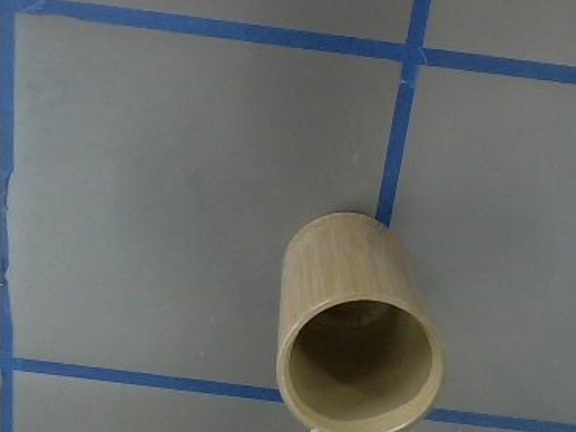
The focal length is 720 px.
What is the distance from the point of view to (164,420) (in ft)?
1.633

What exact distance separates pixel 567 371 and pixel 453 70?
217mm

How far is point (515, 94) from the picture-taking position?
42.4 cm

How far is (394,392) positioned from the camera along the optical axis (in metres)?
0.370

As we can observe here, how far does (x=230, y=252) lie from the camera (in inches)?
18.03

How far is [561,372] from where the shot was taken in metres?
0.478

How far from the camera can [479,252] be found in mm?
454

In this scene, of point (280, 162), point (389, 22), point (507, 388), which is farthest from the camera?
point (507, 388)

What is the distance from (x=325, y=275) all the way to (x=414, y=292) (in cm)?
4.6

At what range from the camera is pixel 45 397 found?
49.4 cm

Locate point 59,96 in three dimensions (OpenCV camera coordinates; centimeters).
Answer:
(-13.6, -7.1, 43.0)

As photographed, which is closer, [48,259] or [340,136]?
[340,136]

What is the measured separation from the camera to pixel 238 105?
429mm

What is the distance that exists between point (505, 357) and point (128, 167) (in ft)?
0.900

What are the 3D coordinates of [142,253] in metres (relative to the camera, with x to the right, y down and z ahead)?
(-0.093, 0.024, 0.460)

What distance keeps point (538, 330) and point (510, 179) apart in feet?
0.347

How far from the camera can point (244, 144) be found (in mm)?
436

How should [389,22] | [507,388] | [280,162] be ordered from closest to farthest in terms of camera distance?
[389,22], [280,162], [507,388]

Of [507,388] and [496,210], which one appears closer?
[496,210]

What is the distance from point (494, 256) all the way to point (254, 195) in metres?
0.157

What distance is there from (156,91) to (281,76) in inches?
2.94

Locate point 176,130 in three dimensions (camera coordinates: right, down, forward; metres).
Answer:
(-0.067, -0.052, 0.435)
